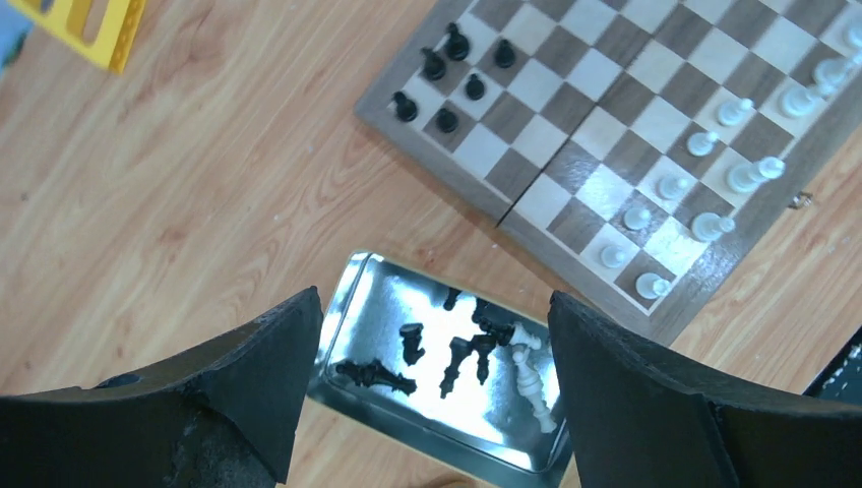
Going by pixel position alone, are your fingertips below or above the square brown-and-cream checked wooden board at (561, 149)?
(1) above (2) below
2

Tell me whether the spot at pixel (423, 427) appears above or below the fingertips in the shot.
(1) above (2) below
2

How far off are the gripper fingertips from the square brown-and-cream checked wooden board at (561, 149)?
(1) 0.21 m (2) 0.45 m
1

